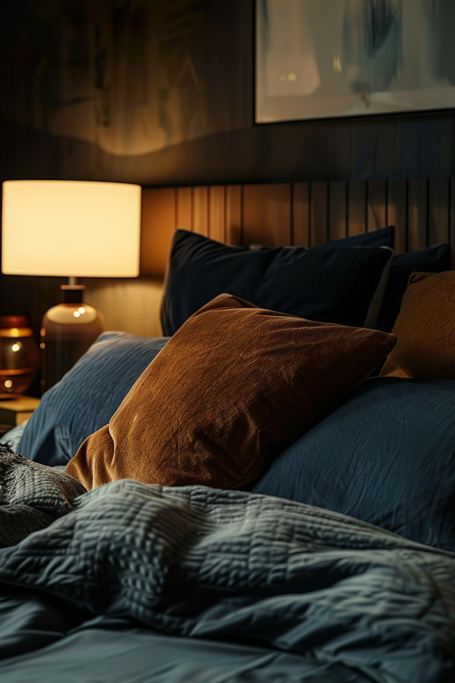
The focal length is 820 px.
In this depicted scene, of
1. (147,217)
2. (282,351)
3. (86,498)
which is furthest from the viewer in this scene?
(147,217)

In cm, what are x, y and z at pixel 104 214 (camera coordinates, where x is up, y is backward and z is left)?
(41, -264, 40)

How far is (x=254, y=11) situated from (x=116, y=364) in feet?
4.42

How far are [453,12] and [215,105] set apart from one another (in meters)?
0.83

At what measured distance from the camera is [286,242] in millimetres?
2567

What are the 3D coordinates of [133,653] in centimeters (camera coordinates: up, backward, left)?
(-34, -90, 10)

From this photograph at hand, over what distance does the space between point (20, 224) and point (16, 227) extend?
0.02 metres

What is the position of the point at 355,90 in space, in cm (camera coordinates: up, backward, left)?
(75, -246, -38)

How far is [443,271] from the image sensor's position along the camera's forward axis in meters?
2.03

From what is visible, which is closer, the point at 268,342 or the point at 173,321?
the point at 268,342

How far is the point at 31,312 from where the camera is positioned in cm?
330

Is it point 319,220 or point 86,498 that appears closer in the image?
point 86,498

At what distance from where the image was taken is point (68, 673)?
0.84m

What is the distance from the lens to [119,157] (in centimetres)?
301

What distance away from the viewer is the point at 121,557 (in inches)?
39.6

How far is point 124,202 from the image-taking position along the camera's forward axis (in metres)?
2.68

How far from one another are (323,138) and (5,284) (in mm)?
1518

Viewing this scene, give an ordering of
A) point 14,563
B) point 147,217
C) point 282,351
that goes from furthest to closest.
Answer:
point 147,217
point 282,351
point 14,563

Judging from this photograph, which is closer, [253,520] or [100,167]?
[253,520]

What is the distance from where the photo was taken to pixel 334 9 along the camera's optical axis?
8.11 ft

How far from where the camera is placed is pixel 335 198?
2.47 m

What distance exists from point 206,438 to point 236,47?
1.68 m

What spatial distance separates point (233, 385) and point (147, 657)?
69 centimetres
